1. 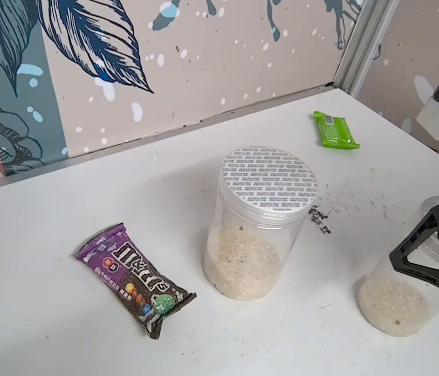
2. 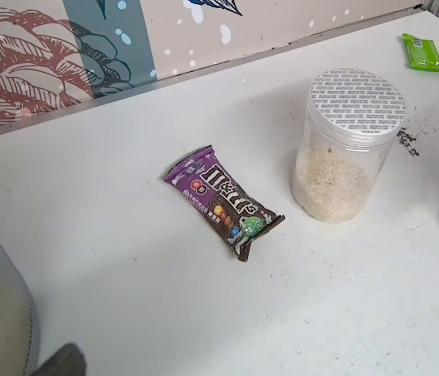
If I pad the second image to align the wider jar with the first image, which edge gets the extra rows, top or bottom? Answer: Top
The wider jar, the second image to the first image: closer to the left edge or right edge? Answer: Left edge
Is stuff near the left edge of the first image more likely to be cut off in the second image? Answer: No
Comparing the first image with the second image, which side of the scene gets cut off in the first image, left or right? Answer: Left
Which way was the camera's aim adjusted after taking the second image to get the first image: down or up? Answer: Up
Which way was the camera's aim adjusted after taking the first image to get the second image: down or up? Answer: Down
